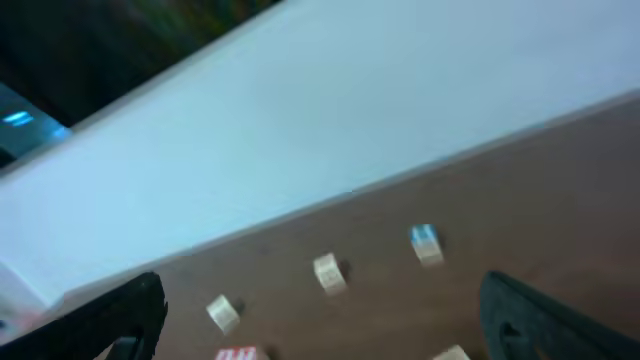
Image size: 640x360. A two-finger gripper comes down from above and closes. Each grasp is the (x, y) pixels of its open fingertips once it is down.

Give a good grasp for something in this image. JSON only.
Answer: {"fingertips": [[214, 334], [237, 301]]}

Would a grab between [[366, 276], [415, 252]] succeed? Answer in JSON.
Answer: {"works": false, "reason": "finger_hits_object"}

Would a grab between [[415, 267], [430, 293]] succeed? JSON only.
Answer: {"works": false, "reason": "misses"}

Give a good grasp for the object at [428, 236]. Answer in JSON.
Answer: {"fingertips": [[401, 253], [454, 238]]}

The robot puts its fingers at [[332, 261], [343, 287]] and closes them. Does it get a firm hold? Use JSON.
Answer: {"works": true}

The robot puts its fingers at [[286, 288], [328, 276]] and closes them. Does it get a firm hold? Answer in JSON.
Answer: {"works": false, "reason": "finger_hits_object"}

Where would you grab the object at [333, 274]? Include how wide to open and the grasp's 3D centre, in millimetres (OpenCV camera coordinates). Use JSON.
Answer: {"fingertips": [[315, 282], [349, 269]], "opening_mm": 53, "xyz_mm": [21, 136, 453]}

